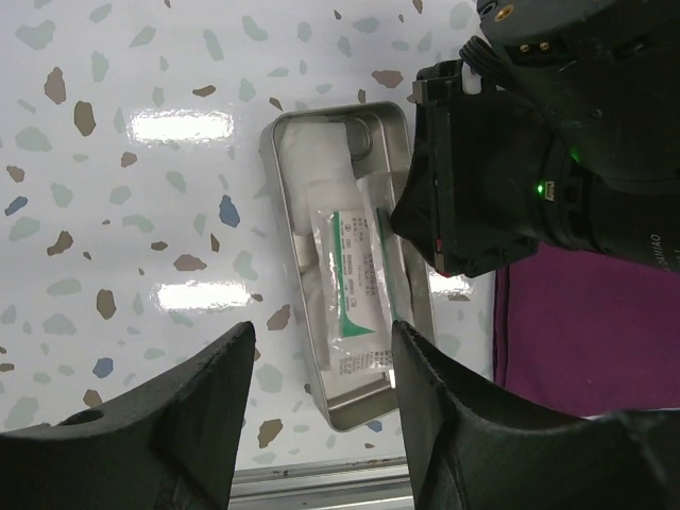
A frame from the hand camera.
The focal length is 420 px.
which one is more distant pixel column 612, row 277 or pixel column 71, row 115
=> pixel column 612, row 277
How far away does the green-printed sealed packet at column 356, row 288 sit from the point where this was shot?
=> 26.1 cm
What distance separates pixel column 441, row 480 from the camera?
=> 8.2 cm
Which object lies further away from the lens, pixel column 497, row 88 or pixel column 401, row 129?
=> pixel column 401, row 129
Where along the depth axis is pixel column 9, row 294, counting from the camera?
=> 26.4 cm
